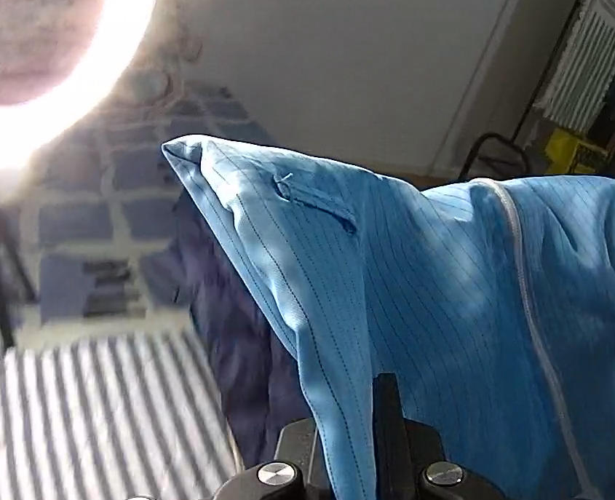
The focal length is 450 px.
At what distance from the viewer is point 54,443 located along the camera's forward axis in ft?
1.146

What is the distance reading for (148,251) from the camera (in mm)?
634

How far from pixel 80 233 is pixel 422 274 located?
610 millimetres

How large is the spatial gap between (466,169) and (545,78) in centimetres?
61.5

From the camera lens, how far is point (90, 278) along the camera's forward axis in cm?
55.6

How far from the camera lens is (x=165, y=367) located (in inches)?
18.43

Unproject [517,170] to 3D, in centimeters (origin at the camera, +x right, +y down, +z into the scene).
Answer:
(102.2, -40.5, 204.4)

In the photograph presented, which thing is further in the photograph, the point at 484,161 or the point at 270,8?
the point at 484,161

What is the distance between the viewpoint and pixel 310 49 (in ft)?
5.049

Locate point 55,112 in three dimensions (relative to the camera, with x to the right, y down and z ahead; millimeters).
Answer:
(-217, -119, 333)

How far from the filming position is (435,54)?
71.64 inches

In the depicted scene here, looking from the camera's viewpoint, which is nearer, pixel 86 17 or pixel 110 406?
pixel 86 17

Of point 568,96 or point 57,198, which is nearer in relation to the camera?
point 57,198

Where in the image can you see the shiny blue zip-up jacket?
(471, 308)

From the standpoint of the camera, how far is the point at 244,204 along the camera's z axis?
11.7 cm

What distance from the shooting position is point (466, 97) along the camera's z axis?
2.069 meters

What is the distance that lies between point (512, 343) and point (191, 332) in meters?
0.429

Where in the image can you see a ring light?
(5, 9)

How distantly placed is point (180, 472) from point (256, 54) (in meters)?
1.391
